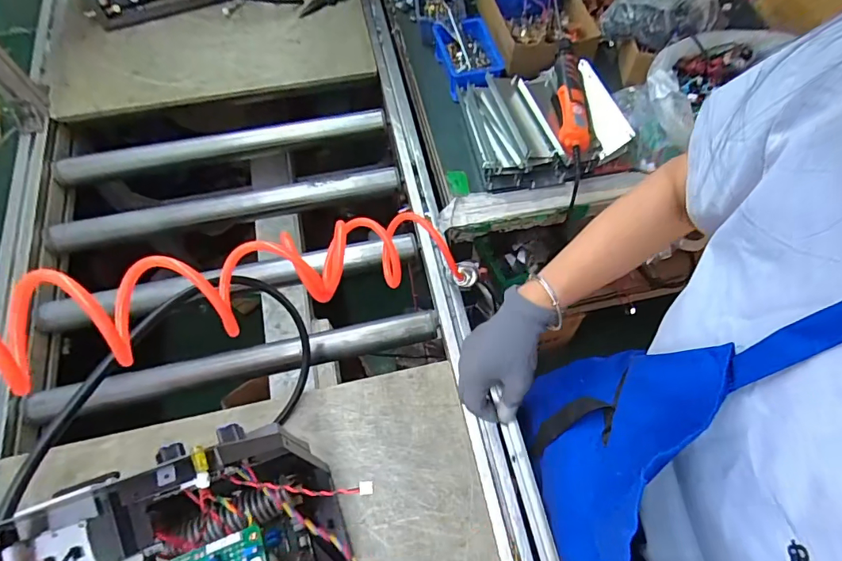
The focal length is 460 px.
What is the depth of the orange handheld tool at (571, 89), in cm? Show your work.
Edge pixels: (566, 38), (571, 155)
Real span across the line of sight ≈ 19.3 cm
Apparent span = √((571 - 566)² + (155 - 38)²) = 117 px
Depth = focal length × real span / apparent span = 460 × 19.3 / 117 = 75.9 cm
